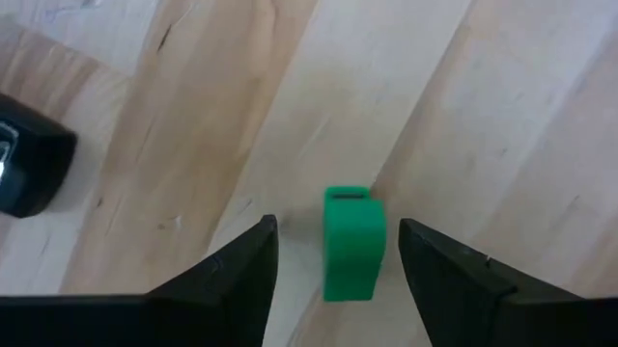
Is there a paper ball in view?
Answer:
no
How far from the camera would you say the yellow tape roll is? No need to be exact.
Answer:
I can't tell, because I don't see any yellow tape roll.
Give the depth of the surface at (193, 221) relative to the camera. No need to be exact.
Answer:
0.12 metres or so.
At which pixel can you see the small green block, and how far away, in m?
Answer:
(352, 240), 0.10 metres
